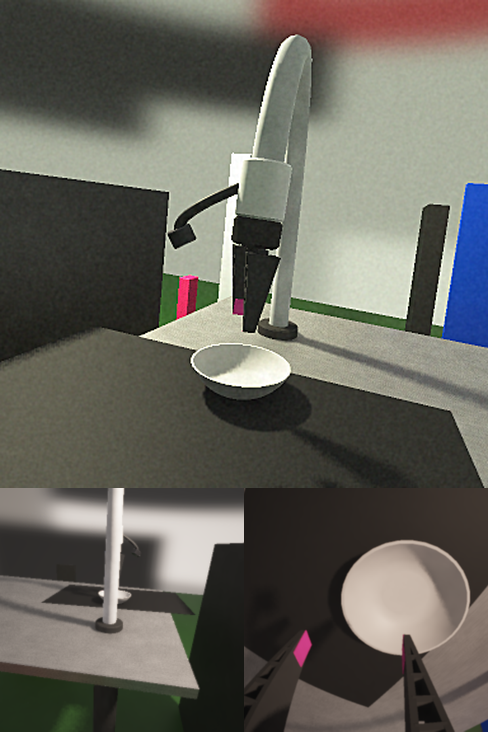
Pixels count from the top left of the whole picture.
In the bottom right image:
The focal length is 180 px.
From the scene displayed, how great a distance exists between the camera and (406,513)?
0.576 feet

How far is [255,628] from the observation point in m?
0.314

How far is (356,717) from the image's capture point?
43.8cm

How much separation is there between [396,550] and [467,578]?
0.105 meters

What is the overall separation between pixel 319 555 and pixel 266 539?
93 mm

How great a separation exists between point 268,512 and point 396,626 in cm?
24.9

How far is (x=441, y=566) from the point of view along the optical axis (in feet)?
0.594

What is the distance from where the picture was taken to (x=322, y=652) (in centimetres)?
30.9

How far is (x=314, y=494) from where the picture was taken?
0.179 meters

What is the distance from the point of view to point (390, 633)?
24.1cm

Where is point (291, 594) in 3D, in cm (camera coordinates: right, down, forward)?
(-11.8, -2.3, 25.7)

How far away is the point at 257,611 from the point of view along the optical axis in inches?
11.38

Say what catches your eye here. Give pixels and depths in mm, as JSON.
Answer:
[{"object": "bowl", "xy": [405, 596], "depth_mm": 225}]

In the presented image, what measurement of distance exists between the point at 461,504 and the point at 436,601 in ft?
0.426

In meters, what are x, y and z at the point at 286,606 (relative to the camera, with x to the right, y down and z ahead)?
(-0.132, -0.006, 0.270)
